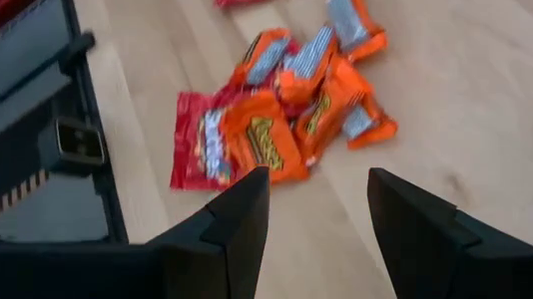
<question>A mislabeled point sits on the orange pack at pixel (254, 126) although it was supposed to mark the orange packet at pixel (346, 88). Is the mistake an offset to the right or left?</question>
<answer>left</answer>
<question>Suppose a calibration error shifted a marker from the orange packet at pixel (346, 88) to the orange pack at pixel (254, 126). In which direction is the shift, right or left?</question>
<answer>left</answer>
